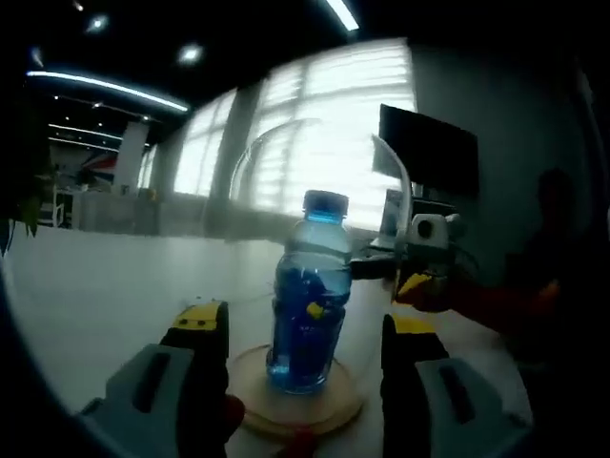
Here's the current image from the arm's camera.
[INFO] closer to camera (pixel [341, 101] vs pixel [220, 191]): Pixel [341, 101].
[INFO] closer to viewer pixel [199, 137] vs pixel [251, 352]: Pixel [251, 352].
[INFO] pixel [254, 87] depth value: 2.29 meters.
[INFO] pixel [440, 98] depth: 1.05 meters.
[INFO] estimated 3D distance, pixel [341, 101] to pixel [251, 352]: 1.83 meters.
[INFO] viewer distance to pixel [230, 264]: 0.63 meters.
[INFO] direct distance pixel [254, 87]–pixel [220, 191]: 1.53 meters.
[INFO] direct distance pixel [230, 264]–pixel [199, 137]: 3.24 meters.
